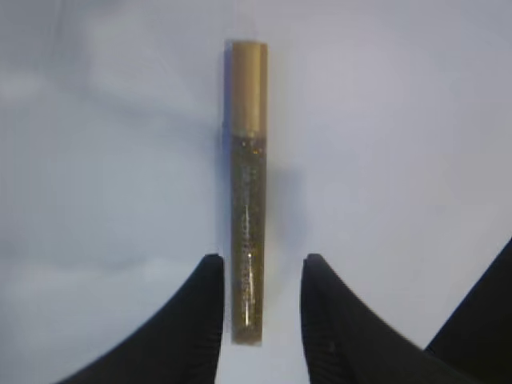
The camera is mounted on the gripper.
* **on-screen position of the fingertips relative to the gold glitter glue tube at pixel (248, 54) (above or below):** below
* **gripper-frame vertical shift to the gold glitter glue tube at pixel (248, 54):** up by 6.4 centimeters
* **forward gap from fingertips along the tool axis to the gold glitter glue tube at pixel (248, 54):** 3.9 centimeters
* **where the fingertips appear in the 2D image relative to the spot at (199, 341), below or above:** above
